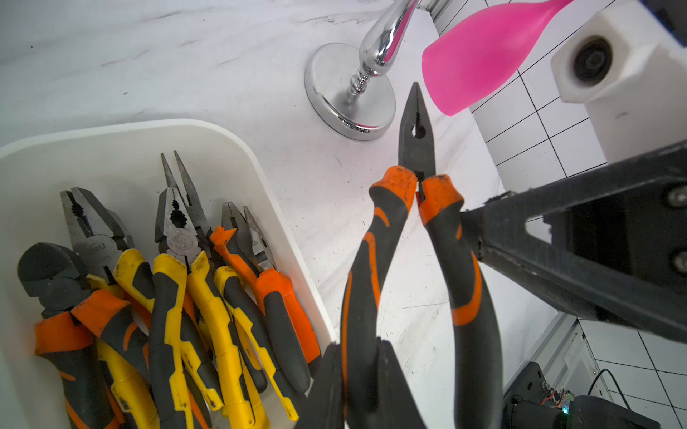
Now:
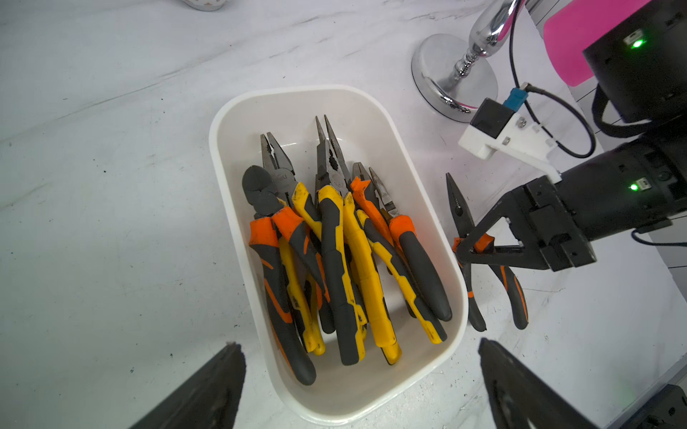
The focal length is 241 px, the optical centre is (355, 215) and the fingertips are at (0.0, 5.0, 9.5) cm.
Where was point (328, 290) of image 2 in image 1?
[155, 395]
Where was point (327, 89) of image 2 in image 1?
[166, 126]
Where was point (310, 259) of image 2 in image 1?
[133, 356]
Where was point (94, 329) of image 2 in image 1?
out of view
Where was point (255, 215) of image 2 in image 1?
[44, 313]
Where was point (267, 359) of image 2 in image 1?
out of view
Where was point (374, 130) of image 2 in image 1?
[241, 168]
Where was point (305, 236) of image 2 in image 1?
[127, 327]
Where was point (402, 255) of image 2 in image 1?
[265, 321]
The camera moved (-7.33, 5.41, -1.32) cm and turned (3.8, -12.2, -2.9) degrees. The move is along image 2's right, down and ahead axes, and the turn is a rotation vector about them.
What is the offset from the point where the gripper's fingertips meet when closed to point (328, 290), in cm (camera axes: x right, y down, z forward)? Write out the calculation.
Match in image 1: (155, 395)
Lens distortion: small
With the camera's turn undone = (155, 395) rotated by (-3.8, 12.2, 2.9) degrees = (215, 385)
Shift in x = 215 - 328 = -113 px
Pixels from centre = 215 - 355 = -140 px
Depth = (focal length × move right - pixels from centre × move ahead) / shift = (241 × (-7.33) - (-140) × (-1.32)) / (-113) = (-1766.53 - 184.8) / (-113) = -1951.33 / (-113) = 17.3 cm
Right of the camera ≈ -1.9 cm
Down from the camera ≈ 5.1 cm
Offset = (right, down, depth) - fingertips = (-1.9, 5.1, 17.3) - (0.0, 5.0, 9.5) = (-1.9, 0.1, 7.8) cm
Would the fingertips close on that exact spot? no
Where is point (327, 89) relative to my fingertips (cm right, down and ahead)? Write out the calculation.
Match in image 1: (166, 126)
Lens distortion: small
With the camera's turn undone = (166, 126) rotated by (-3.8, 12.2, 2.9) degrees = (244, 147)
Shift in x = 244 - 327 = -83 px
Pixels from centre = 244 - 355 = -111 px
Depth = (focal length × move right - pixels from centre × move ahead) / shift = (241 × (-7.33) - (-111) × (-1.32)) / (-83) = (-1766.53 - 146.52) / (-83) = -1913.05 / (-83) = 23.0 cm
Right of the camera ≈ -2.7 cm
Down from the camera ≈ -11.3 cm
Offset = (right, down, depth) - fingertips = (-2.7, -11.3, 23.0) - (0.0, 5.0, 9.5) = (-2.7, -16.3, 13.5) cm
Would the fingertips close on that exact spot? no
